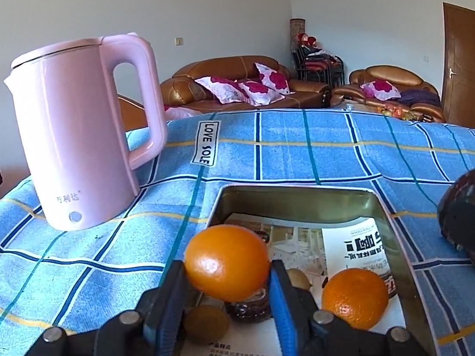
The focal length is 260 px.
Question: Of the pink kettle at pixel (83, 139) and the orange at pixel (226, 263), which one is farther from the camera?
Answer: The pink kettle.

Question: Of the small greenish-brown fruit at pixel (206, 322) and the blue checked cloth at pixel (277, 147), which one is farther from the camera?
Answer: The blue checked cloth.

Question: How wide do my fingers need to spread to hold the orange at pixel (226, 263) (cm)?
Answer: 3.7 centimeters.

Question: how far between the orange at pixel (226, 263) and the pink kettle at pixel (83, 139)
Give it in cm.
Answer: 23.2 centimeters.

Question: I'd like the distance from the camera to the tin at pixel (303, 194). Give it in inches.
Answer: 9.5 inches.

